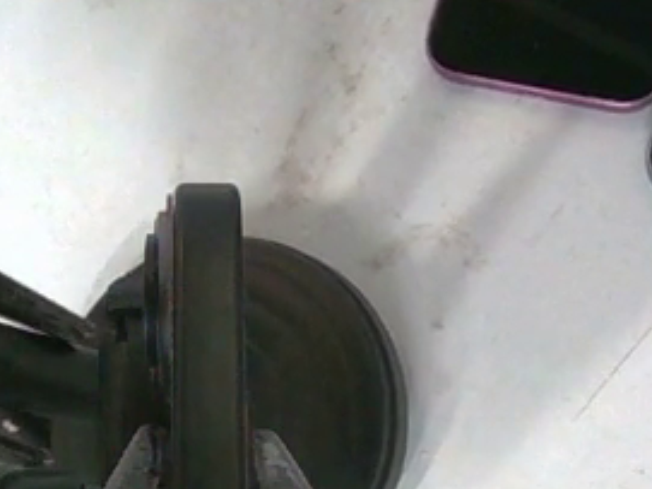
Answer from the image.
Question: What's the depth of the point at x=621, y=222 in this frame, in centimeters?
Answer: 30.9 centimeters.

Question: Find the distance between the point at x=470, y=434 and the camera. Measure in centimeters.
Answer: Maybe 30.5 centimeters.

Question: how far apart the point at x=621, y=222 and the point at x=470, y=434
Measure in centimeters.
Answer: My estimate is 7.5 centimeters.

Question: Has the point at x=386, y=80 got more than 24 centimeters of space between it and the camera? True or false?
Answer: True.

